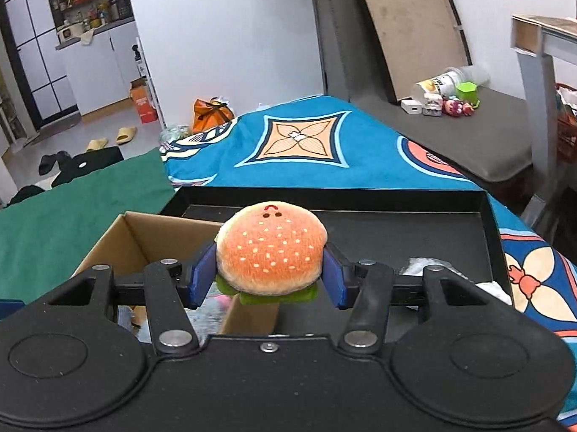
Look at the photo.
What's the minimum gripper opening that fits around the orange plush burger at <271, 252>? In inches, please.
1.7 inches
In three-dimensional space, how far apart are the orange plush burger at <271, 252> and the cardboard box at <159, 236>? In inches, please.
8.1 inches
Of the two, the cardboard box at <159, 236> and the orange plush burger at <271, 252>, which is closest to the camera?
the orange plush burger
